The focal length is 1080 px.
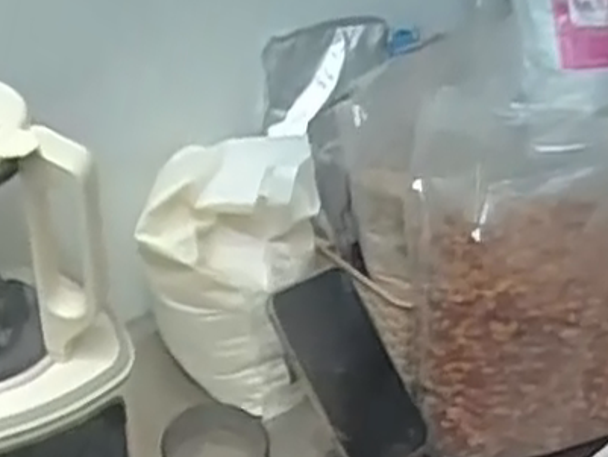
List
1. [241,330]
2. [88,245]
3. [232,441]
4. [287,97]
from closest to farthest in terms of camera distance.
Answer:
[88,245] → [232,441] → [241,330] → [287,97]

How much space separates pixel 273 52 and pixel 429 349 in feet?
1.009

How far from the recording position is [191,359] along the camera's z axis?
0.954 meters

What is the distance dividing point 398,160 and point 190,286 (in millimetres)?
204

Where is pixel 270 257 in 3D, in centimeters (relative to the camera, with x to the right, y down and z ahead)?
(-2.9, 2.5, 94.8)

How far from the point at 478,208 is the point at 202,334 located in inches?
10.15

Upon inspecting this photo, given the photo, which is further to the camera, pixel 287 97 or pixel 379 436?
pixel 287 97

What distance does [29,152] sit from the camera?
673mm

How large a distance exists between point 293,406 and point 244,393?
0.046 m

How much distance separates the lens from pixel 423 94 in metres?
0.887

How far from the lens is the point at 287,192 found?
906 millimetres

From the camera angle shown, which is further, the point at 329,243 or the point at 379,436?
the point at 329,243

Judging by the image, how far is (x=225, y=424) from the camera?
80.9 centimetres

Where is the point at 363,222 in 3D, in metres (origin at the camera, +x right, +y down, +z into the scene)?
(0.052, -0.005, 0.952)

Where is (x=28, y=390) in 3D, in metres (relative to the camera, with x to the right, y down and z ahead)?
(-0.196, 0.115, 0.759)

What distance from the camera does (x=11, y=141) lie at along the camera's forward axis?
26.61 inches

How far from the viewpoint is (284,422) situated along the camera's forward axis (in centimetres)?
94.8

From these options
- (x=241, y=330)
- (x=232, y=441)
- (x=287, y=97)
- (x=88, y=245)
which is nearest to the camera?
(x=88, y=245)

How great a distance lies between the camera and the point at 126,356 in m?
0.808

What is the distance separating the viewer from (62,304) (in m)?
0.758

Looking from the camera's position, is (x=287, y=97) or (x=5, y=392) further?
(x=287, y=97)

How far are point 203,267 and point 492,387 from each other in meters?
0.257

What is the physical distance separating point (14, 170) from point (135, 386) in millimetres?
374
